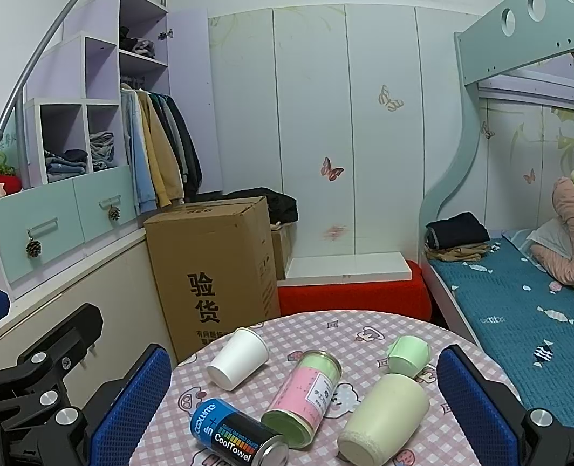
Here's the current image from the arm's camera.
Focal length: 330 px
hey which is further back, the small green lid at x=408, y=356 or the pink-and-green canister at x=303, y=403 The small green lid.
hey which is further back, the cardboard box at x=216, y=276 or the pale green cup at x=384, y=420 The cardboard box.
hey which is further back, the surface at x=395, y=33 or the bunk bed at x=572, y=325 The surface at x=395, y=33.
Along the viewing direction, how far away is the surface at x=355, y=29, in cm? 155 centimeters.
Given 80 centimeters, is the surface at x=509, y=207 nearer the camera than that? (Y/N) N.
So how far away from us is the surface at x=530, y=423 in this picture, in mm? 55 millimeters.
